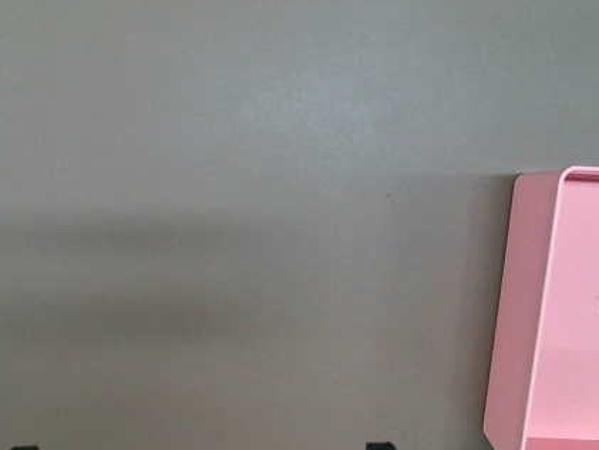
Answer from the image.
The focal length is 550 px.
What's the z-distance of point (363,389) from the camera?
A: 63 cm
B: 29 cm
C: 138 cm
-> A
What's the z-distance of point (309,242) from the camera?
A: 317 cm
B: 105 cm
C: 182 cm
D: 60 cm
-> D
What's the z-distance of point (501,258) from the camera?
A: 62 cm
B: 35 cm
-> A
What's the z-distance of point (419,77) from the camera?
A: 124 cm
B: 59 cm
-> B
